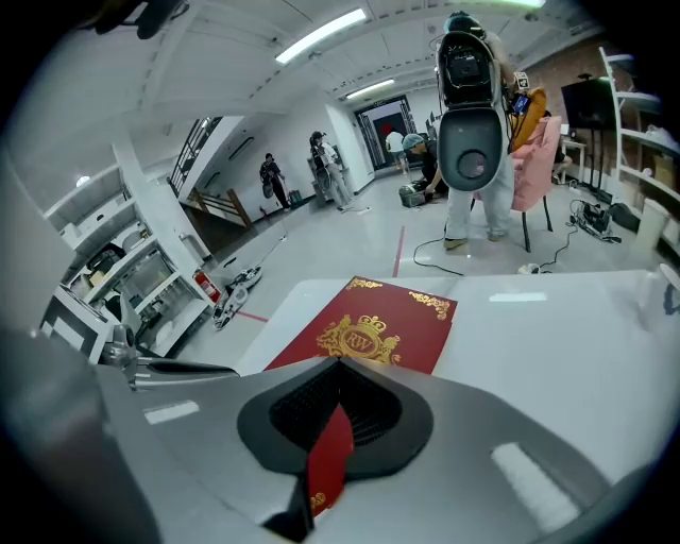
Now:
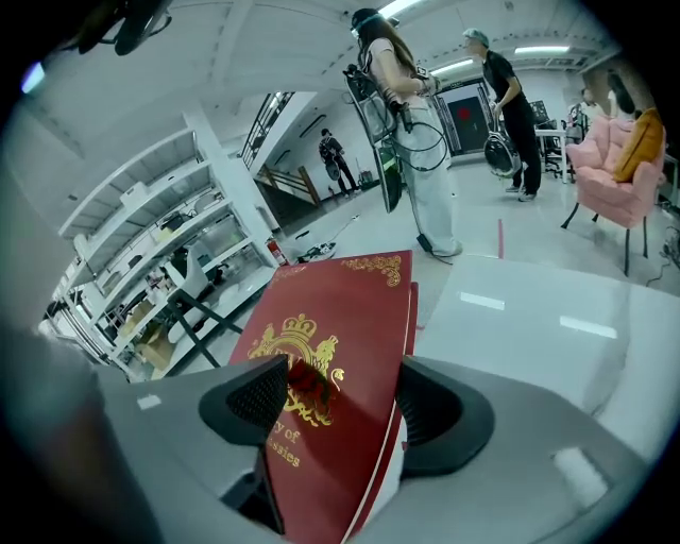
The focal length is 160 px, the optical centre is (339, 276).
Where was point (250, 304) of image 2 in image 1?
[187, 339]
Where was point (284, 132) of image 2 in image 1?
[213, 154]
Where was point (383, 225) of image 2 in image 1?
[307, 243]
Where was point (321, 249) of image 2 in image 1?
[247, 274]
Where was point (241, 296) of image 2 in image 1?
[176, 333]
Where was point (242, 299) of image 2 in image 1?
[177, 335]
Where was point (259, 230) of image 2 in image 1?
[186, 263]
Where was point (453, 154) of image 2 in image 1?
[376, 168]
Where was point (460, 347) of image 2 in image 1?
[269, 351]
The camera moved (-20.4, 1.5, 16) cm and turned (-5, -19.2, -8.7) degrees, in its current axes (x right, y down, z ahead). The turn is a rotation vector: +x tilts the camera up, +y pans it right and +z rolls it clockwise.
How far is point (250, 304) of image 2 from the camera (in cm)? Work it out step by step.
Same point in image 1: (187, 339)
Lens distortion: too large to triangulate
Estimated depth ≈ 159.9 cm
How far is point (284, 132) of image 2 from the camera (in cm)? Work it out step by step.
Same point in image 1: (213, 154)
Lens distortion: too large to triangulate
Estimated depth ≈ 331.9 cm
